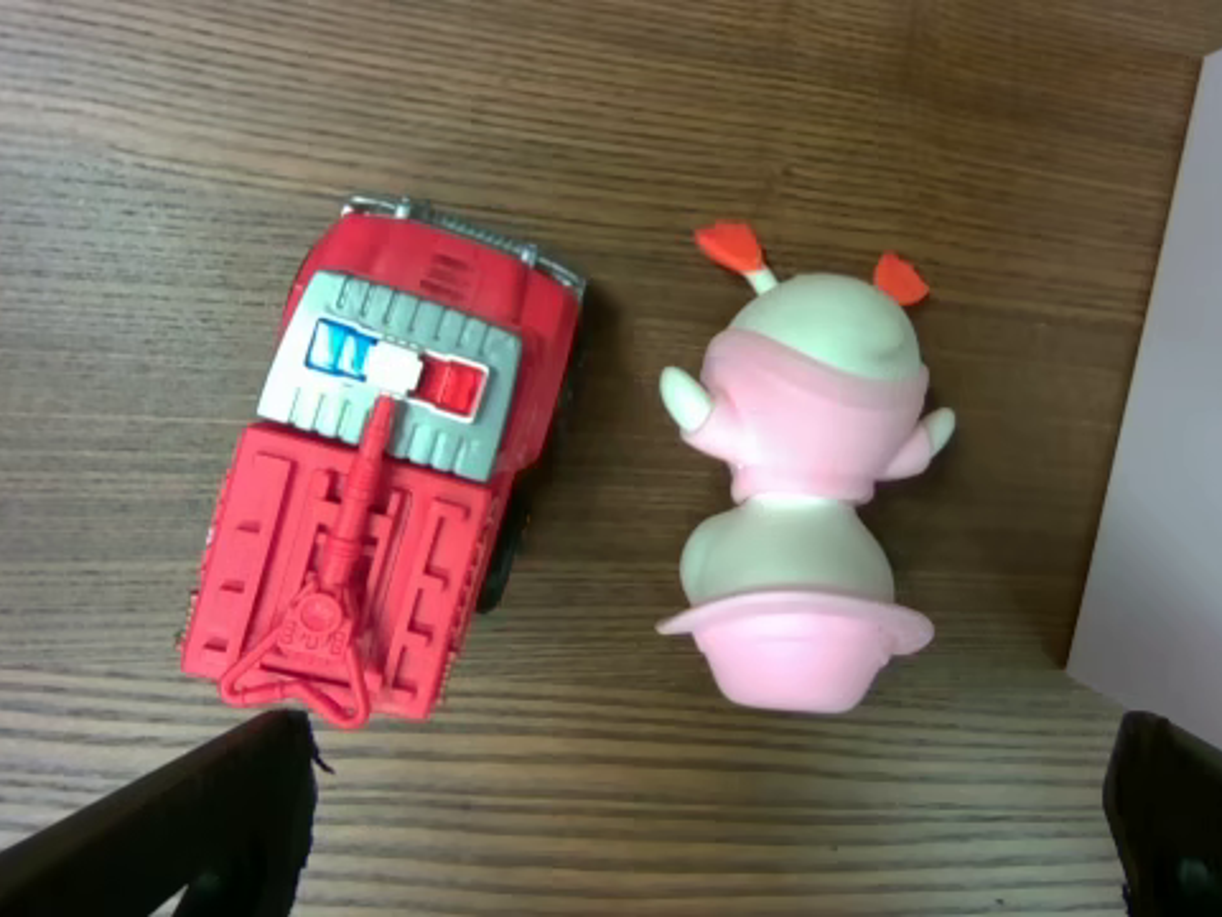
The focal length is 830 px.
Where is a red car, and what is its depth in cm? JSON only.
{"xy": [362, 538], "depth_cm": 14.4}
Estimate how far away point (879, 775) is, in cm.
25.0
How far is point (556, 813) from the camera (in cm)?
23.0
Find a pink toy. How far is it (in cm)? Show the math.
Location: (803, 403)
Edges: (773, 706), (821, 275)
Size in pixels = sqrt((821 - 773)^2 + (706 - 275)^2) = 434 px
Actual size: about 9.9 cm
Depth = focal length * actual size / size in pixels = 830 * 9.9 / 434 = 18.9 cm
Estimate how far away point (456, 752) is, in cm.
22.2
